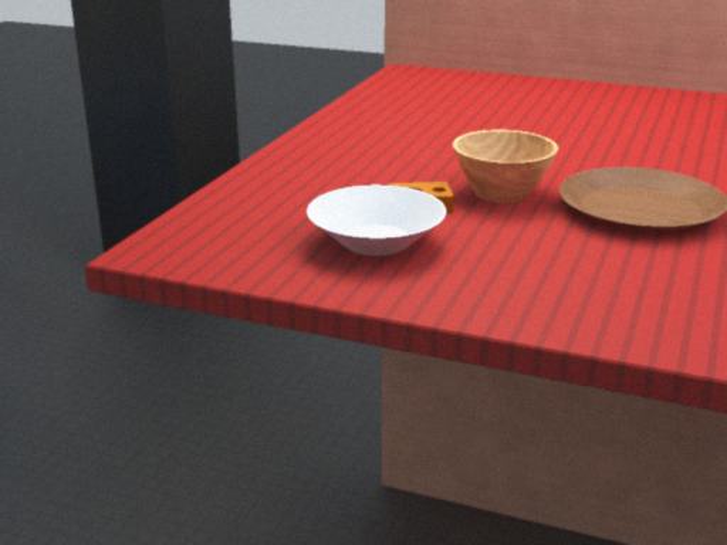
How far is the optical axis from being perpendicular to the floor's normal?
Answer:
26 degrees
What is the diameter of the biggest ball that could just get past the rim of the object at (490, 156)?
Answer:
0.112 m
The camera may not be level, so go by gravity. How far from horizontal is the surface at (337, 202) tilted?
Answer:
44 degrees
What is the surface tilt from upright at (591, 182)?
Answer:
57 degrees
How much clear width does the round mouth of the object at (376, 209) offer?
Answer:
0.139 m
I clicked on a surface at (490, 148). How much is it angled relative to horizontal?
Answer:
66 degrees
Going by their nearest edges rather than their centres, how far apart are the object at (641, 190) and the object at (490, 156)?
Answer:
0.021 m
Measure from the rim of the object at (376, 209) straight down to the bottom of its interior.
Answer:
0.032 m
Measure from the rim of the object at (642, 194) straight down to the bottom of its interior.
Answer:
0.016 m
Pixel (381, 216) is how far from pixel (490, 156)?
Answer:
0.198 m
